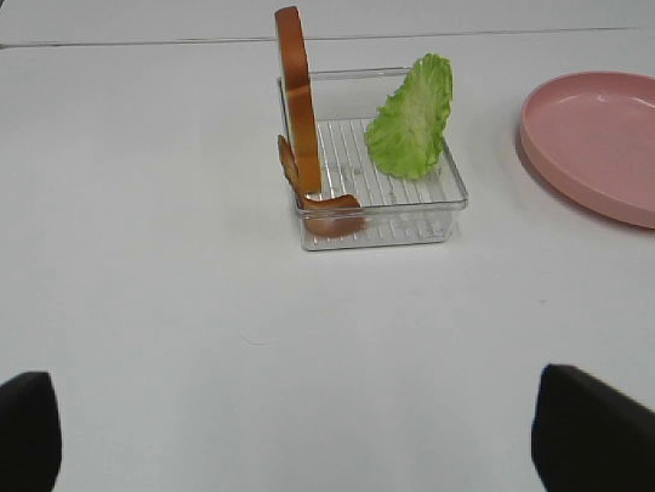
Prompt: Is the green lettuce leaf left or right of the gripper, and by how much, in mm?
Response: right: 103 mm

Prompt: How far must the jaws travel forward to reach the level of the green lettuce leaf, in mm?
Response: 435 mm

